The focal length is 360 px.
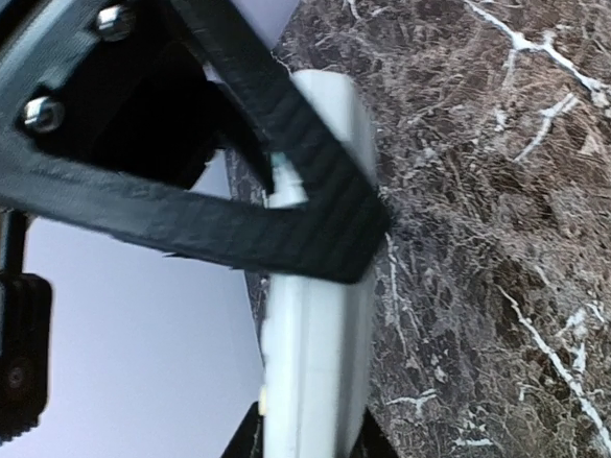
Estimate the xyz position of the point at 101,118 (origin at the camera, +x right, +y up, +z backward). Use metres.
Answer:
(-0.040, 0.022, -0.060)

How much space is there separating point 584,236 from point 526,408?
0.13 m

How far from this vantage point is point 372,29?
382mm

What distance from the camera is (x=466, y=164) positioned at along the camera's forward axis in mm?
278

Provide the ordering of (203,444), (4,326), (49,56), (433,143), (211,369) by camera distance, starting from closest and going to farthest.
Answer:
1. (49,56)
2. (4,326)
3. (433,143)
4. (203,444)
5. (211,369)

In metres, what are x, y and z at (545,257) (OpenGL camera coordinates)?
(0.170, -0.020, -0.215)

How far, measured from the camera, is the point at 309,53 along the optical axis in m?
0.51

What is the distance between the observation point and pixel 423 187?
0.32 m

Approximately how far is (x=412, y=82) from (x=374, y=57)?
0.253 ft

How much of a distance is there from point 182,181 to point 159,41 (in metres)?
0.06

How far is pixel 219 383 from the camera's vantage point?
1.903 ft

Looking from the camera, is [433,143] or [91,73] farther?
[433,143]

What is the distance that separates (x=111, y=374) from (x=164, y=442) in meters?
0.14

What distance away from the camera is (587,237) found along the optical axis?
18.7 cm

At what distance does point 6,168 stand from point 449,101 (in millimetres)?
324

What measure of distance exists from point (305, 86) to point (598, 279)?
232mm

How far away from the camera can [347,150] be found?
59mm

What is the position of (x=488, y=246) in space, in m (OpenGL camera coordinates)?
(0.145, -0.014, -0.259)

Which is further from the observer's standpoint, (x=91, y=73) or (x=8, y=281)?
(x=8, y=281)

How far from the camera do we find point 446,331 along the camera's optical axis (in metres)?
0.29

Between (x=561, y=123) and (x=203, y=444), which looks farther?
(x=203, y=444)

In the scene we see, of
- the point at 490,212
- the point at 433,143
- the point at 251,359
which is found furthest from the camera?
the point at 251,359

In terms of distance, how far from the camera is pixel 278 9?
0.62m
